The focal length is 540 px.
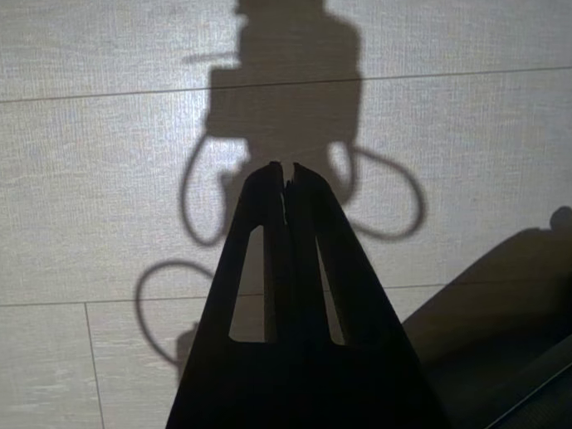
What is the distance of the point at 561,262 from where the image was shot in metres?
0.536

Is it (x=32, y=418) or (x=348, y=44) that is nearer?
(x=348, y=44)

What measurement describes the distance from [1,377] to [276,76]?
1.354 ft

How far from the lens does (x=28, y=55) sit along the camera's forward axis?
1.484ft

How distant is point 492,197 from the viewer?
0.515 meters

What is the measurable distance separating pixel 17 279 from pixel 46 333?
0.064 m

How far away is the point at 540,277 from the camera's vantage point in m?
0.538

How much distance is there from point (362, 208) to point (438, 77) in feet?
0.434

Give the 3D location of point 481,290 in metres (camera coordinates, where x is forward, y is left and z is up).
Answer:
(0.539, -0.186, -0.072)

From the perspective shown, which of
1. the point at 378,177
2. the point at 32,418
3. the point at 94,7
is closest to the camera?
the point at 94,7

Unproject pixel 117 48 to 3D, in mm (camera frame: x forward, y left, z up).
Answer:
(456, 146, 144)

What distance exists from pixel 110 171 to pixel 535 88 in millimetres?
383

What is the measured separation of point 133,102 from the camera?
469 millimetres

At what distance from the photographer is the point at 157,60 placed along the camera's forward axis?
0.461m

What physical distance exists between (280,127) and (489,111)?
7.26 inches

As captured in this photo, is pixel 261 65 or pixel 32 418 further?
pixel 32 418

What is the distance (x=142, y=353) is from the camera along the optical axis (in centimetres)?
53.7

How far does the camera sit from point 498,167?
1.665 feet

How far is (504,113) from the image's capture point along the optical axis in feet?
1.622

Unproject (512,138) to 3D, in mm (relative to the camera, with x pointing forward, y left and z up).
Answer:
(501, -200, 69)

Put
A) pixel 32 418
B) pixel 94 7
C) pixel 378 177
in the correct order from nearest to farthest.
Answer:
pixel 94 7 → pixel 378 177 → pixel 32 418

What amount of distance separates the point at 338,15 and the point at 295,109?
0.086 metres
